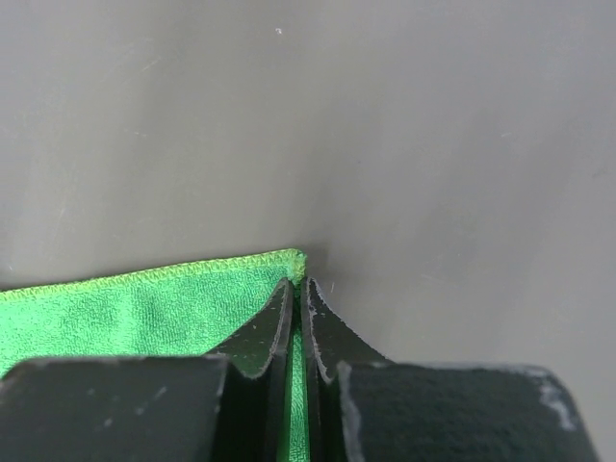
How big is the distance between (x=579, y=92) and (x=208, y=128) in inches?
5.29

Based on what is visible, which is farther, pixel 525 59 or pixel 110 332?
pixel 110 332

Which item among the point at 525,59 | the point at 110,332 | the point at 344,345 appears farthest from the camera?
the point at 110,332

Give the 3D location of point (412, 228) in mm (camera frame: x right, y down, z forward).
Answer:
(40, -2, 143)

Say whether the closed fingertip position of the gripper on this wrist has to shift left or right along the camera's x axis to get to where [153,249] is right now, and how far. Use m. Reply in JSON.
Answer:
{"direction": "left", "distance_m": 0.058}

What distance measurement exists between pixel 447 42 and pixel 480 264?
8.2cm

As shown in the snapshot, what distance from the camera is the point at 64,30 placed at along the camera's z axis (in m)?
0.138

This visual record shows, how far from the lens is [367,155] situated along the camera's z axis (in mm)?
140

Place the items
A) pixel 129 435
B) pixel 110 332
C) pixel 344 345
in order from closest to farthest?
pixel 129 435
pixel 344 345
pixel 110 332

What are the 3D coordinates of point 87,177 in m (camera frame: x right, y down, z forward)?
(-0.087, -0.022, 0.147)

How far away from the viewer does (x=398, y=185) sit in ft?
0.462

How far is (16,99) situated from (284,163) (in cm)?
10.6

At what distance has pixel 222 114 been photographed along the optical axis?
0.140 m

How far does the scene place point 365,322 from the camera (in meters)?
0.151

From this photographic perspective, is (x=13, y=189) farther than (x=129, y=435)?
Yes

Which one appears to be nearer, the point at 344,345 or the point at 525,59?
the point at 344,345

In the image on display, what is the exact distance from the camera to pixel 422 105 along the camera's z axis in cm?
13.6

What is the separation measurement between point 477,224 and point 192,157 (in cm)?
11.1

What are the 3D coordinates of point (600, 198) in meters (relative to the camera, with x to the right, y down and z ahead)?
(0.108, -0.013, 0.137)

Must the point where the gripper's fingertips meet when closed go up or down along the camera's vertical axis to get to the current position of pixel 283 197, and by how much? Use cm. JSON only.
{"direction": "up", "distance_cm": 3.4}

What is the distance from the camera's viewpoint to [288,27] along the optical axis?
5.26 inches

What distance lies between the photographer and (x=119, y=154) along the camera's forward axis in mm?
145

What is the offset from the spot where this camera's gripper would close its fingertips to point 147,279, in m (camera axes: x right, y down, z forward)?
(-0.061, -0.002, 0.003)

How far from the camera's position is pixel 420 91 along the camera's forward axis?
0.442 ft

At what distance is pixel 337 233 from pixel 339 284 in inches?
0.80

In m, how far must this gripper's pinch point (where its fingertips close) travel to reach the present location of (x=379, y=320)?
0.035
